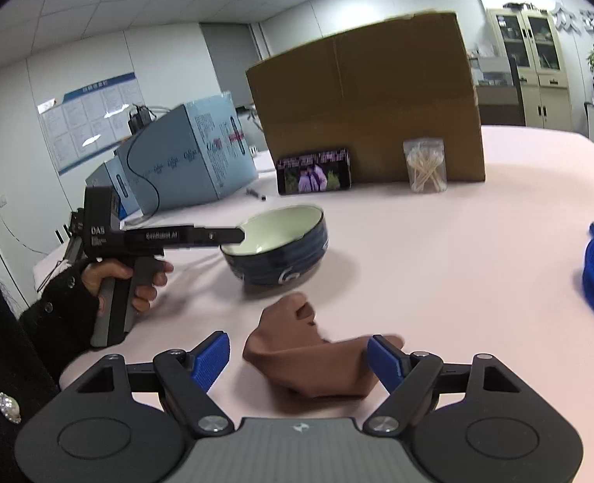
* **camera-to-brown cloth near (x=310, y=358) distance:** 5.8 inches.
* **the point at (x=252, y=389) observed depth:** 7.5 inches.
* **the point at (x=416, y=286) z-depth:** 9.5 inches.
